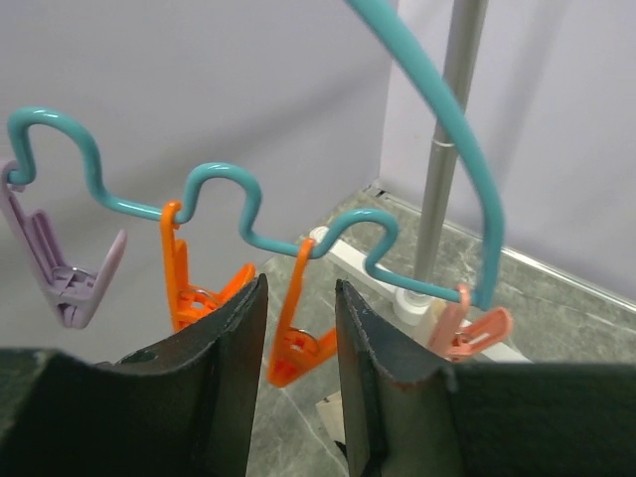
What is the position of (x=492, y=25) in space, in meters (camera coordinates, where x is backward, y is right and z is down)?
(-0.493, 0.225, -0.277)

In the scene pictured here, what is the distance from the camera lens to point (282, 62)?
444 mm

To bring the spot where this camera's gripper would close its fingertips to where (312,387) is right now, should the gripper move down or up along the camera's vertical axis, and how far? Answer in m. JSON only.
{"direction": "down", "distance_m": 0.146}

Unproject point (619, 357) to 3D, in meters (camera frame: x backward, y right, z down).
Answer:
(-0.459, 0.361, 0.139)

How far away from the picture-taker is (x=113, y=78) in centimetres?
31.2

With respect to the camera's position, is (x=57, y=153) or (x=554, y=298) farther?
(x=554, y=298)

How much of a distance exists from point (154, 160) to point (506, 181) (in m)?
0.498

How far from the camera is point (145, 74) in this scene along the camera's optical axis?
1.084ft

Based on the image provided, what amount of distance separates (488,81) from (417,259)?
286 millimetres

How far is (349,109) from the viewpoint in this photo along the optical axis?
22.99 inches

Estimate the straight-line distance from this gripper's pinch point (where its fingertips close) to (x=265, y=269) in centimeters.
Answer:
42.5

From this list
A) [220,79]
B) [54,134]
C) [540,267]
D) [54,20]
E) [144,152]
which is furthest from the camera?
[540,267]

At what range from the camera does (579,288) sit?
54.0cm

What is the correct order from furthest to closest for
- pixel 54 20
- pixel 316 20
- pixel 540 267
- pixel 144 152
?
pixel 540 267, pixel 316 20, pixel 144 152, pixel 54 20

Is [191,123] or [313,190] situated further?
[313,190]

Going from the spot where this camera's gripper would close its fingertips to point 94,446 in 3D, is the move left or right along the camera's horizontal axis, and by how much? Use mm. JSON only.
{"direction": "left", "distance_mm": 19}

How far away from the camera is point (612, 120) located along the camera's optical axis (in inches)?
18.31

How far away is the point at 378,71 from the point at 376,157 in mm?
159

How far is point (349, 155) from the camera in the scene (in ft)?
2.091

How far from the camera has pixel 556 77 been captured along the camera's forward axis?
0.479m

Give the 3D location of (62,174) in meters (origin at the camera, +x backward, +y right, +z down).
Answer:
(-0.312, -0.206, -0.054)

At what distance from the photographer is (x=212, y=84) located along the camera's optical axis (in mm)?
385

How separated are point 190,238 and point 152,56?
0.639 feet

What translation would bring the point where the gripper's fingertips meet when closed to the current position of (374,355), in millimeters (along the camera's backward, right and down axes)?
(71, 17, 5)

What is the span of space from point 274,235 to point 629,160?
0.466 m

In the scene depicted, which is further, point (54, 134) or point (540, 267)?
point (540, 267)

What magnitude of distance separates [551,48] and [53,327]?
62.7 centimetres
